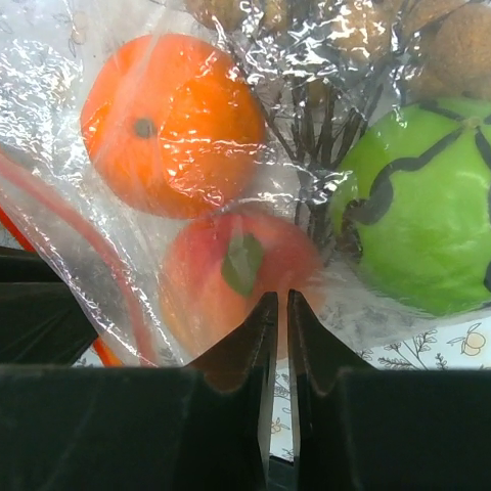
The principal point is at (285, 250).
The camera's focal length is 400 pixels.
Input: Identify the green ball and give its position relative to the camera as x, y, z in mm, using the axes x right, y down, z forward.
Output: (50, -14, 121)
